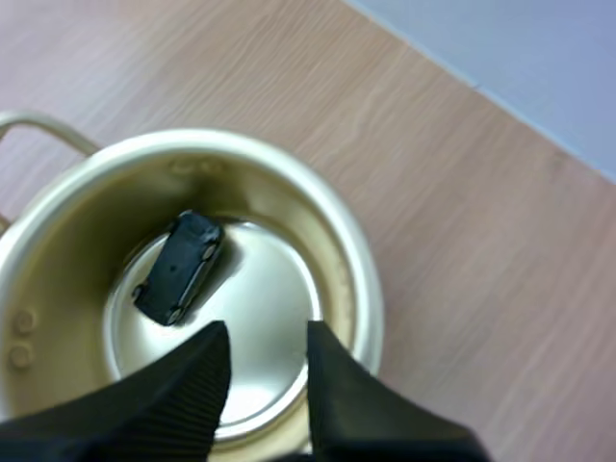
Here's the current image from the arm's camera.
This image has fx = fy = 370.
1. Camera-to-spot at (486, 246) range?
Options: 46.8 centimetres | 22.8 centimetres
22.8 centimetres
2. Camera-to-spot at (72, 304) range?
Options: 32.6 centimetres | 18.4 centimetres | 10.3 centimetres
18.4 centimetres
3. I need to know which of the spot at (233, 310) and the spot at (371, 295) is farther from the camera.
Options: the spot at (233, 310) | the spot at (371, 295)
the spot at (233, 310)
